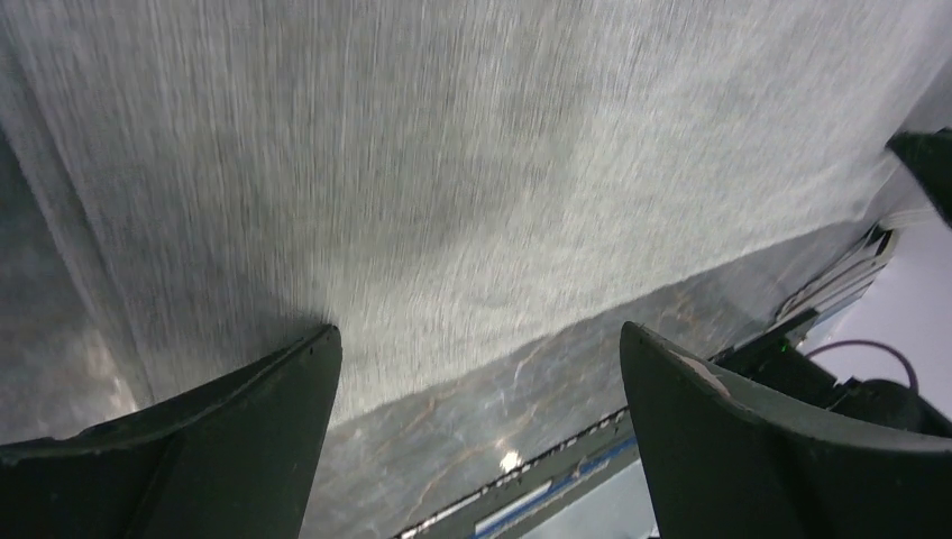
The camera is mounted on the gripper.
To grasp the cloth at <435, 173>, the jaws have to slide left.
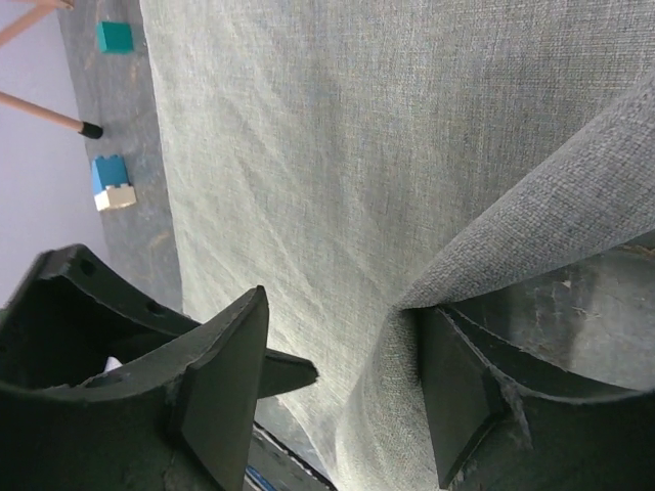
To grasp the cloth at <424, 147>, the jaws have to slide right.
